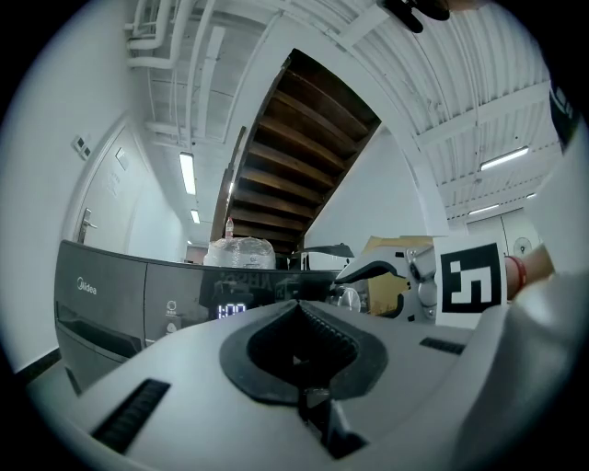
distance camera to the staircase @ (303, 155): 1454mm
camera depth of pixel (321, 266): 1208mm
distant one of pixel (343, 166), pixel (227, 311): pixel (343, 166)
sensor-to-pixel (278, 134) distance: 1157mm
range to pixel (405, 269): 127mm
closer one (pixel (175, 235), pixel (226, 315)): pixel (226, 315)
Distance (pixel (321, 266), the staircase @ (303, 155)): 1212mm
